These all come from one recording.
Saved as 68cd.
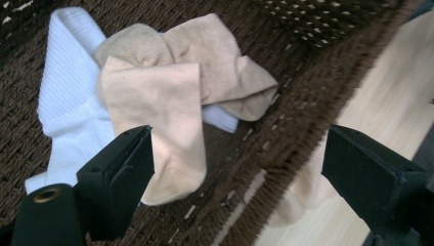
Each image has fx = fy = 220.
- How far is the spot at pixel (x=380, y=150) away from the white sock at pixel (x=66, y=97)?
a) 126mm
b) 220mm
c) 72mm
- b
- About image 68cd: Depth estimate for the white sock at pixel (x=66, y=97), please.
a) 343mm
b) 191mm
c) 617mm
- b
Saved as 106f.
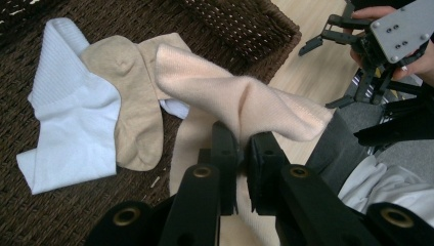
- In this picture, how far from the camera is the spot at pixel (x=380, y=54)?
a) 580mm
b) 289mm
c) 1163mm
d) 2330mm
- b
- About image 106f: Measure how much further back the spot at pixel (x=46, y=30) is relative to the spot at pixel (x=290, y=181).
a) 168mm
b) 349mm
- a
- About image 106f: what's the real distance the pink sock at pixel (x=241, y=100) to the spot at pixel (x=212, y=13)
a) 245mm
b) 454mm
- a
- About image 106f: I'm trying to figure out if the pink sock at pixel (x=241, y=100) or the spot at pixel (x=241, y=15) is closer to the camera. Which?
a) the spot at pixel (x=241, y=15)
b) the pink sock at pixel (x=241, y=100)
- b
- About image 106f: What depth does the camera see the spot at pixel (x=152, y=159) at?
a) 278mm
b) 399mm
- a
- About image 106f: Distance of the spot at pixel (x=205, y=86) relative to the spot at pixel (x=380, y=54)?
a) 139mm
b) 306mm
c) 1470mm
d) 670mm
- b
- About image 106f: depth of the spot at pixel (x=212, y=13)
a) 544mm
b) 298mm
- b
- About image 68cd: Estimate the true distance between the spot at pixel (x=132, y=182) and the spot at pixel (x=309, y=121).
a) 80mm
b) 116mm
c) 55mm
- b
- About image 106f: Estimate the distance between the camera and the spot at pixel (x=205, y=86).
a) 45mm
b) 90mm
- b
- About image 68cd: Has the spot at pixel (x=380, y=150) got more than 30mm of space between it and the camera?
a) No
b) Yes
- b
